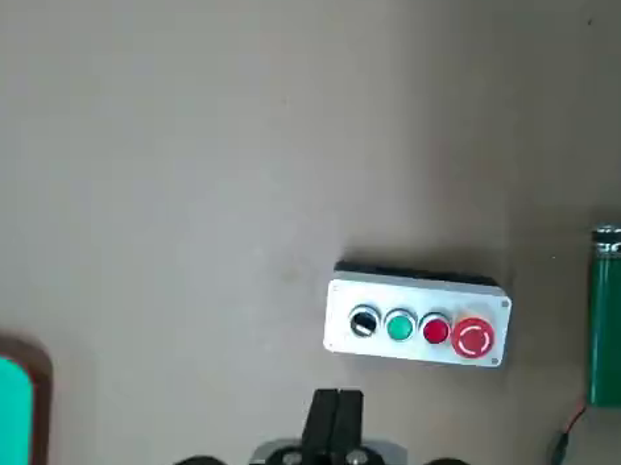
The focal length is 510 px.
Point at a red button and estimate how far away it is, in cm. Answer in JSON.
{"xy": [472, 339], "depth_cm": 45.7}
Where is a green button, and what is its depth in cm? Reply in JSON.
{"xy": [398, 328], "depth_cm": 46.8}
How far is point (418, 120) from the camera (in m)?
0.502
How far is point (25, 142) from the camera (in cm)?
50.9
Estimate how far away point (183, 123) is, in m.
0.504
